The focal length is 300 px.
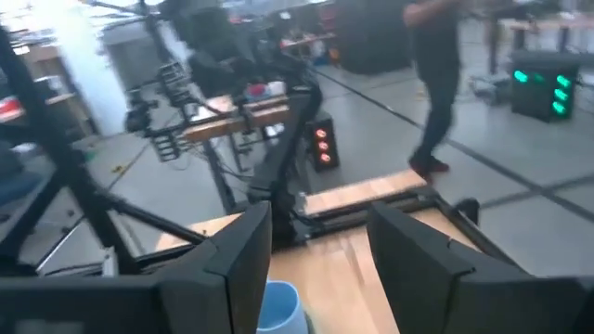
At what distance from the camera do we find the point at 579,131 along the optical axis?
258.3cm

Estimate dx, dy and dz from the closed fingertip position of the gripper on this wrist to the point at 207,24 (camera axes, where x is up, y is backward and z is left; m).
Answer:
(0.223, -0.323, 0.139)

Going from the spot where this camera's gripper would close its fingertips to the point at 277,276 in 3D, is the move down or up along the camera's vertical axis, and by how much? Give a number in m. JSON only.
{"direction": "down", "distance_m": 0.210}

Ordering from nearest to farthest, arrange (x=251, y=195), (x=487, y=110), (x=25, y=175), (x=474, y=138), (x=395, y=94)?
(x=251, y=195) → (x=25, y=175) → (x=474, y=138) → (x=487, y=110) → (x=395, y=94)

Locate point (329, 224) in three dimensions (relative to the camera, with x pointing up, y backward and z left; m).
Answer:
(-0.142, -0.704, -0.079)

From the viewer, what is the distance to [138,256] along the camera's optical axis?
0.712 metres

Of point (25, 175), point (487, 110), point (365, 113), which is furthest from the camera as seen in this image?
point (365, 113)

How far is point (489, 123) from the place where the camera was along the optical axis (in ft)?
10.212

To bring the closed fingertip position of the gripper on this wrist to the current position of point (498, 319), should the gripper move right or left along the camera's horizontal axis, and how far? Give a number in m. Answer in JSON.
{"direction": "right", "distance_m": 0.023}

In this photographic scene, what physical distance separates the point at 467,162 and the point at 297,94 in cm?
228.6

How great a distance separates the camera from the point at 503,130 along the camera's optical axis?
9.476 ft

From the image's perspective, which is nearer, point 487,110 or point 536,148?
point 536,148

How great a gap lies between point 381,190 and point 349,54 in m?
5.073

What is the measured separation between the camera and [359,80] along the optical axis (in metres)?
5.393

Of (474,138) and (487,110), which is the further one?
(487,110)

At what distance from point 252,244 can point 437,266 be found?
4.3 cm

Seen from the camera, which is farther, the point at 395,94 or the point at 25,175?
the point at 395,94

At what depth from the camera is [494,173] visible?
228.4cm

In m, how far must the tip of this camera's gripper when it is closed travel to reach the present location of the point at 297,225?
0.614

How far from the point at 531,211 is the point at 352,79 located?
4.112 meters

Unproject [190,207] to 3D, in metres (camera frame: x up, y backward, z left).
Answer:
(-0.361, -2.535, 0.892)

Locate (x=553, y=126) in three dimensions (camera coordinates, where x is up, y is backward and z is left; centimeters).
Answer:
(35.7, -275.0, -241.2)

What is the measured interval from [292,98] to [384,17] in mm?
5294

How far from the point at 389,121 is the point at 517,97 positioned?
134.2 cm

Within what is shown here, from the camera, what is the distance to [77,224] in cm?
284.6

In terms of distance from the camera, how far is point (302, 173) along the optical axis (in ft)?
7.353

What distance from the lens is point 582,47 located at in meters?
2.947
